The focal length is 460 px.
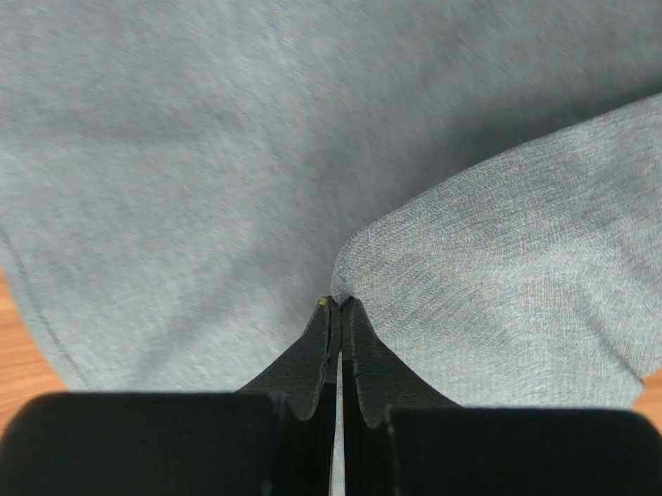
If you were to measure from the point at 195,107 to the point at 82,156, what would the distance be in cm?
6.2

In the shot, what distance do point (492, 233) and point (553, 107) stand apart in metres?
0.075

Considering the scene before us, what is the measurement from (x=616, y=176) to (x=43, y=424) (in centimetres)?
25.5

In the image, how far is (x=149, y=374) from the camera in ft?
0.861

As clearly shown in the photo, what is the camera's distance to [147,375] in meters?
0.263

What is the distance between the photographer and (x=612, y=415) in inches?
1.26

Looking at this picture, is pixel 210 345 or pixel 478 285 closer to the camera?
pixel 478 285

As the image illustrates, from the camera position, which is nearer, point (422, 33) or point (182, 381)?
point (422, 33)

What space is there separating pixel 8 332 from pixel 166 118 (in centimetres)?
15.1

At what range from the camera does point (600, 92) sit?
228mm

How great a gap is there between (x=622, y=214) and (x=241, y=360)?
22.0cm

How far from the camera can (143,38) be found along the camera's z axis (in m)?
0.216

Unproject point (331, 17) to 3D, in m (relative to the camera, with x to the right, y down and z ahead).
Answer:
(0.000, -0.109, 0.216)

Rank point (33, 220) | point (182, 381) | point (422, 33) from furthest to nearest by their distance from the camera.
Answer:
1. point (182, 381)
2. point (33, 220)
3. point (422, 33)

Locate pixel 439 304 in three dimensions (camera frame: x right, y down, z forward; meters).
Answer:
(0.056, 0.030, 0.236)

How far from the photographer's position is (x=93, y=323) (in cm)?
25.4

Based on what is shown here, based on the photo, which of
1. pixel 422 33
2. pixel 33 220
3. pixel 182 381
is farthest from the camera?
pixel 182 381

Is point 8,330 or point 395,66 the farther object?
point 8,330

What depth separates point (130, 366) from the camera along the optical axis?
0.261m

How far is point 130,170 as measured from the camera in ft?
0.764

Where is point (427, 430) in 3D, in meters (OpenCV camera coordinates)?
(0.007, 0.013, 0.032)

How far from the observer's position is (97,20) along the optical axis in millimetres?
214

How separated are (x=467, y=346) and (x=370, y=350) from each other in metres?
0.170
